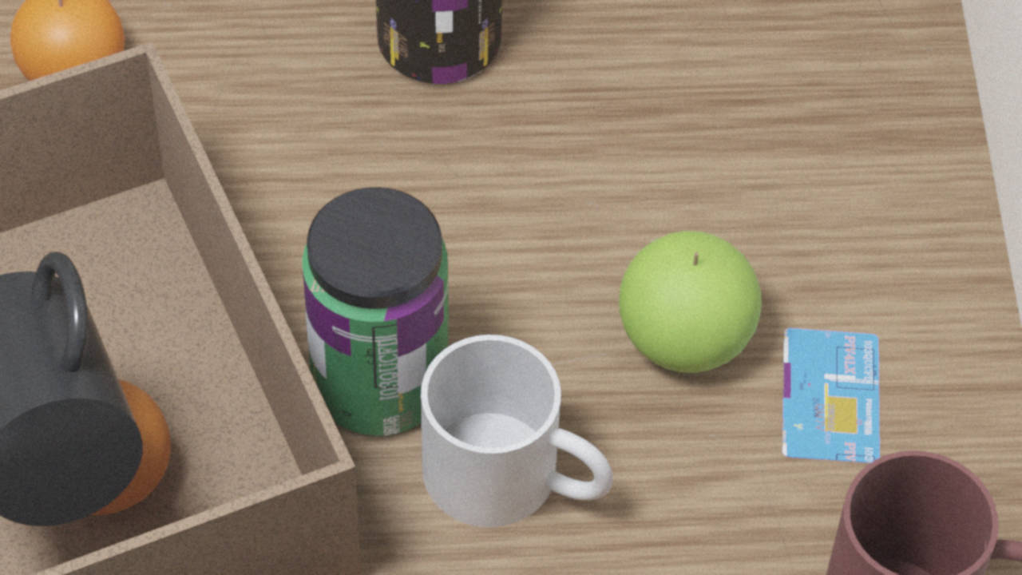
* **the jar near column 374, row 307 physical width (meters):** 0.08
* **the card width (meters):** 0.05
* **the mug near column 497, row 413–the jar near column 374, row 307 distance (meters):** 0.14
